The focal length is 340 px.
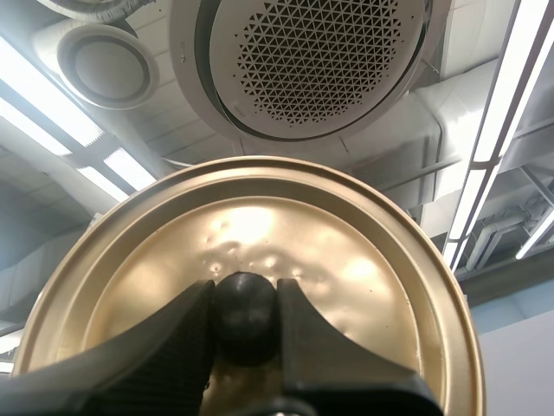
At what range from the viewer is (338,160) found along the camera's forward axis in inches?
79.56

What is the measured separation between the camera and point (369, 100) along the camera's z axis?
143.9 cm

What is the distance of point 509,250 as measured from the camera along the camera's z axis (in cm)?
459.9

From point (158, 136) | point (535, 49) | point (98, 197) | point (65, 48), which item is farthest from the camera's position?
point (158, 136)

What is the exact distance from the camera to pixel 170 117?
76.95 inches

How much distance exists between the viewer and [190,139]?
2.05m

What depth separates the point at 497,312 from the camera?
4685mm

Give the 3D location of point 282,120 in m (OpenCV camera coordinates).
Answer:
(-0.003, -0.362, 1.400)

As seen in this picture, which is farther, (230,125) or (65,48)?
(230,125)

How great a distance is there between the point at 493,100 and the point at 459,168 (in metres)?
0.75

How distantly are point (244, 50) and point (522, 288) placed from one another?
5.34m

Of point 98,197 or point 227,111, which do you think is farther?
point 98,197

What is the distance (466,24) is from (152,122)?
173.9cm

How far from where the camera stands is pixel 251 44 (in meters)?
1.09

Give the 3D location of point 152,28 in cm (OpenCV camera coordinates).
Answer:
(-58.9, -80.8, 150.5)

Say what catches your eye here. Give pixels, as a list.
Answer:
- lid (355,261)

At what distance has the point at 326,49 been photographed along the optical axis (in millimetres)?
1175

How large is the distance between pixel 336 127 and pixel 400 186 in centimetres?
102.0
